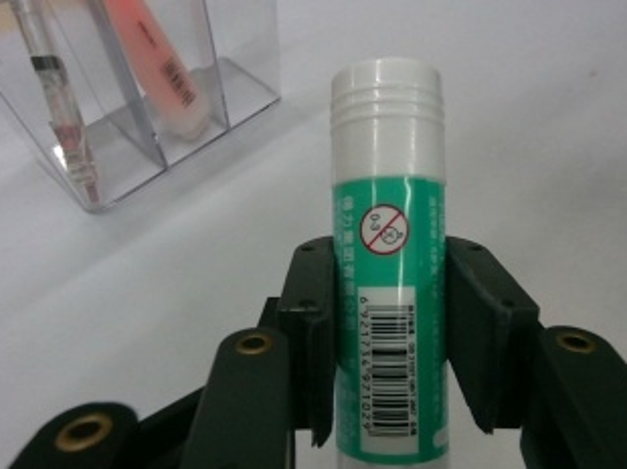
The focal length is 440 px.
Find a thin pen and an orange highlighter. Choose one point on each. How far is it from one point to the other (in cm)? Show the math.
Thin pen: pixel (49, 83), depth ≈ 15.3 cm
Orange highlighter: pixel (154, 61), depth ≈ 18.3 cm
Offset in the image plane ≈ 3.1 cm
Depth offset = 18.3 − 15.3 = 3.0 cm
Straight-line distance = √(offset in the image plane² + depth offset²) = √(3.1² + 3.0²) = 4.3 cm
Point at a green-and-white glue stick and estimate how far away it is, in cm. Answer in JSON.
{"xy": [389, 273], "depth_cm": 7.6}
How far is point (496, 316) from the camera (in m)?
0.066
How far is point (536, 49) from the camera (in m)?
0.315
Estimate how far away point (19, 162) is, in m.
0.224
